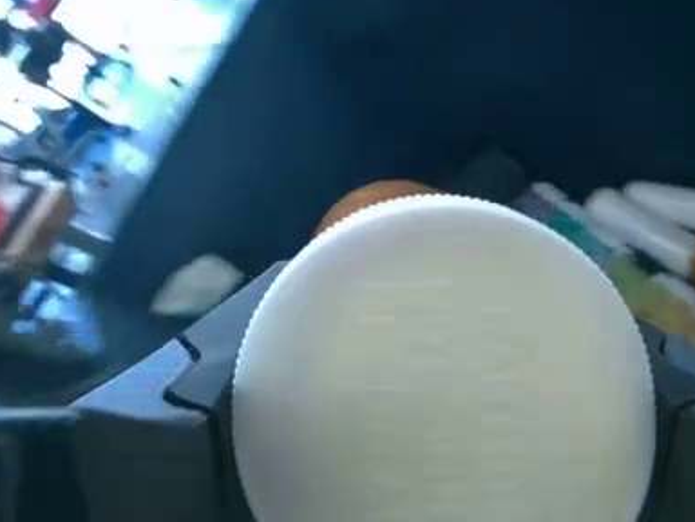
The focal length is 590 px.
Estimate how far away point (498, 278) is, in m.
0.065
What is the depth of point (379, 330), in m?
0.064
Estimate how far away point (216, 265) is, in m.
0.395
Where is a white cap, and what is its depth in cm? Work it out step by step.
Location: (442, 359)
Edges: (239, 351), (645, 351)
Span in pixels = 645 - 239 = 406 px
True span ≈ 4.5 cm
Depth = focal length * true span / span in pixels = 590 * 4.5 / 406 = 6.5 cm
